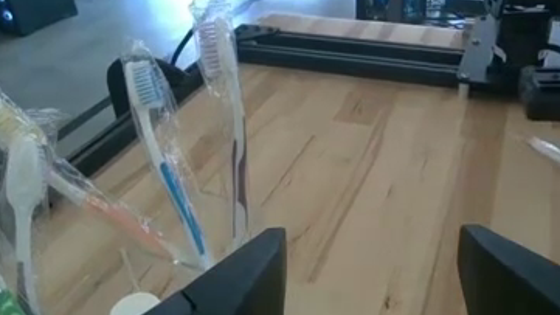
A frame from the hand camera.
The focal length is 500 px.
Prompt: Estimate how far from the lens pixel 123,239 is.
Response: Roughly 16.4 inches.

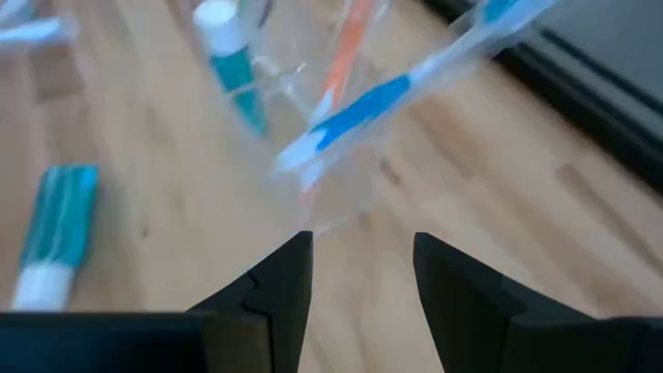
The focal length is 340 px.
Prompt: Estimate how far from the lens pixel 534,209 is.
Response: Roughly 8.7 inches.

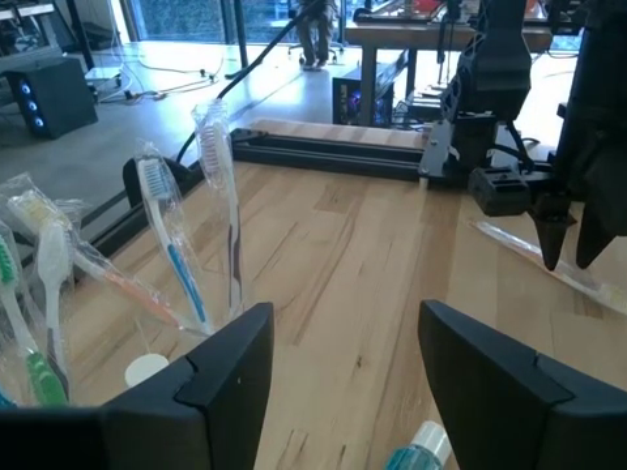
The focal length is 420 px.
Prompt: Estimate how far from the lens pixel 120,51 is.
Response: Roughly 189.7 inches.

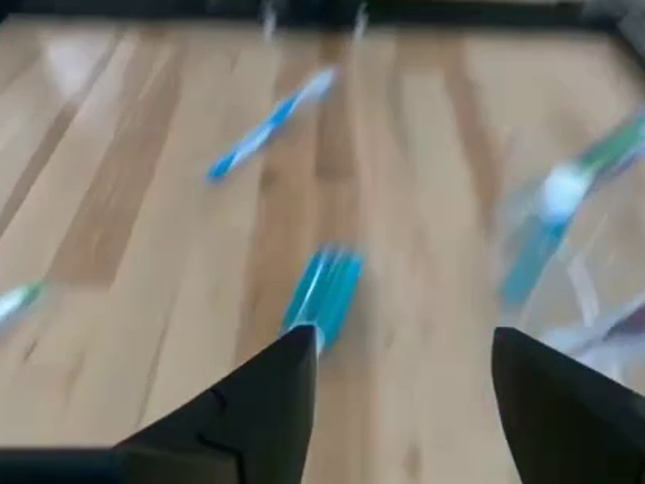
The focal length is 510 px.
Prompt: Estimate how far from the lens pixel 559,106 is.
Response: Roughly 20.1 inches.

